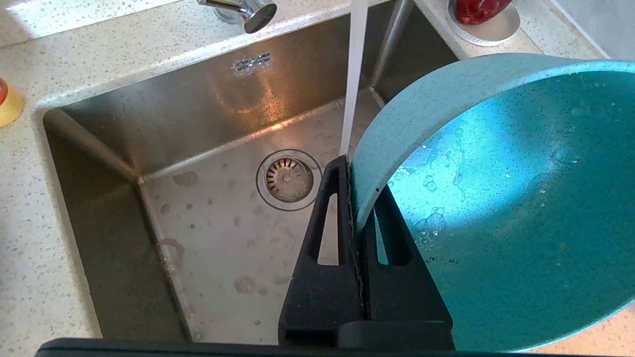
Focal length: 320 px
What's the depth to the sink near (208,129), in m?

0.503 metres.

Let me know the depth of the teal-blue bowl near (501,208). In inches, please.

6.5 inches.

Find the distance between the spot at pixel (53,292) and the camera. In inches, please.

11.4 inches.

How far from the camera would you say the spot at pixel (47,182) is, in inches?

12.9 inches.

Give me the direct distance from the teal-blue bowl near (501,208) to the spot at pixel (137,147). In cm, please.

46.5 centimetres.

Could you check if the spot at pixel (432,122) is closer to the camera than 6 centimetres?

No.

